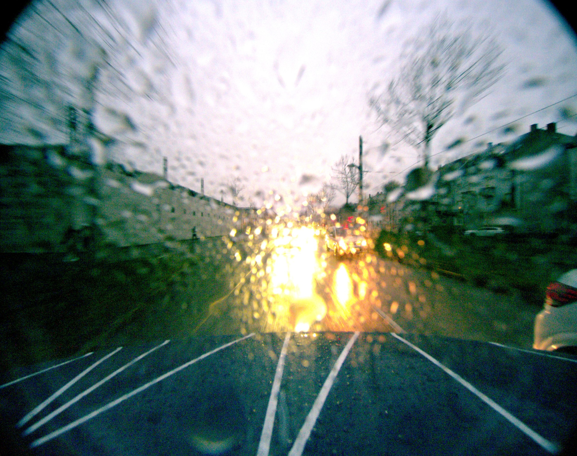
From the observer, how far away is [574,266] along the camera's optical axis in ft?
4.98

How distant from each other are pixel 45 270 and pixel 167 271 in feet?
17.0

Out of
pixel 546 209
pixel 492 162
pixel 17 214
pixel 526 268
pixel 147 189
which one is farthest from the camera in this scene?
pixel 492 162

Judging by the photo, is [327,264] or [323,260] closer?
[327,264]

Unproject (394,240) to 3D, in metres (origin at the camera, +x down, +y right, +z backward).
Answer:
(1.08, 11.04, -21.41)

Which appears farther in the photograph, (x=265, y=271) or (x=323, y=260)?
(x=323, y=260)

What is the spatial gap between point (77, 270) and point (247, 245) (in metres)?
12.5

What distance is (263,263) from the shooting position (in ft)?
33.1

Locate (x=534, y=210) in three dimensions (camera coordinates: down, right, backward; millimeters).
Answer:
(-3093, 39479, -32696)

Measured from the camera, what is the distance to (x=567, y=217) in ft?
106

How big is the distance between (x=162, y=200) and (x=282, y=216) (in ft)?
43.5

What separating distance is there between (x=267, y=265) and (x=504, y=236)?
31679 mm

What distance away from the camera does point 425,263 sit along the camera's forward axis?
767cm

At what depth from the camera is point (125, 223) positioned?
49.7 ft

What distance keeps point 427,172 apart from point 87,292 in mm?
11812

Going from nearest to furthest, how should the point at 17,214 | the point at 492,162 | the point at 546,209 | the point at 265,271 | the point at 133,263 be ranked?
the point at 265,271 → the point at 133,263 → the point at 17,214 → the point at 546,209 → the point at 492,162

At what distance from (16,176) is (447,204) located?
65130mm

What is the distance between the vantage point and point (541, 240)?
21574mm

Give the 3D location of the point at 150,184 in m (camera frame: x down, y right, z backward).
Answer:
(-4.00, -12.29, -17.92)

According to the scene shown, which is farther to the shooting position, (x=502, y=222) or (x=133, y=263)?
(x=502, y=222)

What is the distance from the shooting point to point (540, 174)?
32.5 m

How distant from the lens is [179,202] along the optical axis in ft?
73.6

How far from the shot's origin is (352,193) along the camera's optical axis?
22.0 meters
